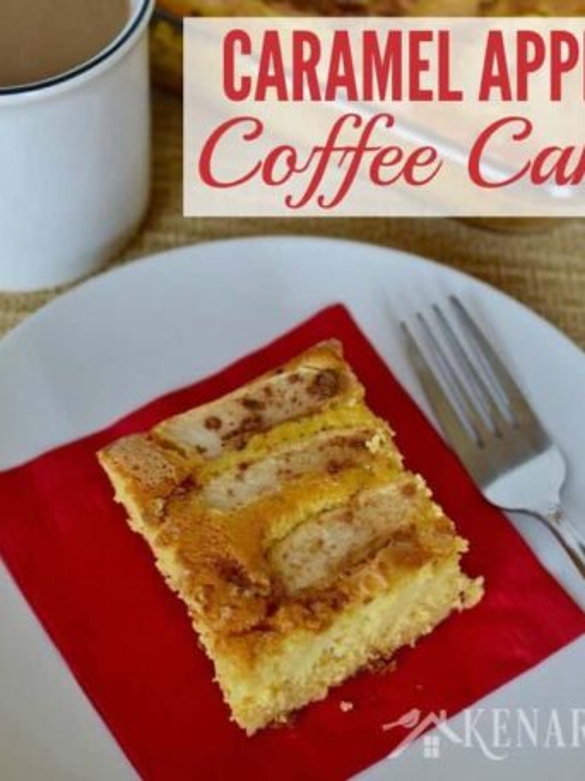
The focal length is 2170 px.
What's the distance between the slice of coffee cake located at (291, 535) and the fork tines located at (469, 382) (metres)? No need to be exact. Approximately 0.08 m.
What's the distance between the surface at (38, 256) and the surface at (435, 28) (metres)? No need to be exact. Approximately 0.13 m.
What's the distance between the surface at (519, 124) and the surface at (248, 57) (metres)? No need to be exact. Approximately 0.08 m.
In this picture, how far from the camera is the fork tines located at (469, 382) (metres)? No need to be exact. Approximately 0.58 m.
What is the depth value of the slice of coffee cake located at (291, 535) (metres)? No need to be exact. Approximately 0.53 m.
Report the depth value at the surface at (435, 28). Answer in metres. No need to be exact. Approximately 0.62 m.
What's the camera's distance to the surface at (519, 124) (metres)? No need to be exact. Approximately 0.63 m.
the depth at the surface at (38, 256) (metres)? No need to be exact. Approximately 0.60 m.
